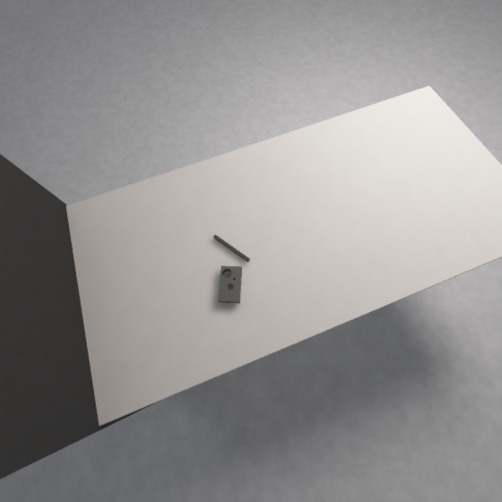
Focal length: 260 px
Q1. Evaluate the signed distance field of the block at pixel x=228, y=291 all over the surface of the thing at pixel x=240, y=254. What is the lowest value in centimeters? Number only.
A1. 2.9

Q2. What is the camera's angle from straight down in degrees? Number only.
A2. 21

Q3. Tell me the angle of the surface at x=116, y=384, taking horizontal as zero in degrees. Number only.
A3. 0

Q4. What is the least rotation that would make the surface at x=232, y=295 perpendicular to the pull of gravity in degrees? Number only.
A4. 1

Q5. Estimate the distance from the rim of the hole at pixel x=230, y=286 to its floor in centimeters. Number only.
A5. 0.9

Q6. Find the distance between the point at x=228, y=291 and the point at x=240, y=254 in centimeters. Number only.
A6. 13.2

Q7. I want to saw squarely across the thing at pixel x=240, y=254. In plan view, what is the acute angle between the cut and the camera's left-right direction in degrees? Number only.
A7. 48

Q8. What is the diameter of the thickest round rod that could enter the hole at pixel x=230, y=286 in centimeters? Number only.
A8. 2.1

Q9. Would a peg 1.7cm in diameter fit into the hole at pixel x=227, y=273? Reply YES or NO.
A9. YES

